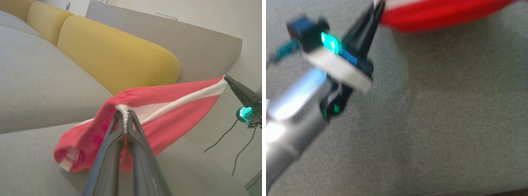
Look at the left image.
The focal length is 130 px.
Out of the spot at x=60, y=9 and the spot at x=202, y=11, which one is the farther away?
(A) the spot at x=60, y=9
(B) the spot at x=202, y=11
(A) the spot at x=60, y=9
What's the camera's distance to the spot at x=59, y=41?
(A) 556 centimeters
(B) 339 centimeters
(C) 126 centimeters
(D) 206 centimeters
(C) 126 centimeters
depth of the spot at x=169, y=8 relative to the spot at x=205, y=134, how much more
(A) 21 centimeters
(B) 100 centimeters
(C) 45 centimeters
(D) 220 centimeters
(A) 21 centimeters
Check whether the distance from the camera to the spot at x=256, y=31 exceeds 40 centimeters.
(A) Yes
(B) No
(A) Yes
Could you estimate how far the spot at x=56, y=34 is from the camera?
(A) 208 centimeters
(B) 129 centimeters
(C) 336 centimeters
(B) 129 centimeters
how far between the spot at x=205, y=134 and the spot at x=56, y=34
(A) 16 centimeters
(B) 75 centimeters
(C) 34 centimeters
(D) 161 centimeters
(D) 161 centimeters
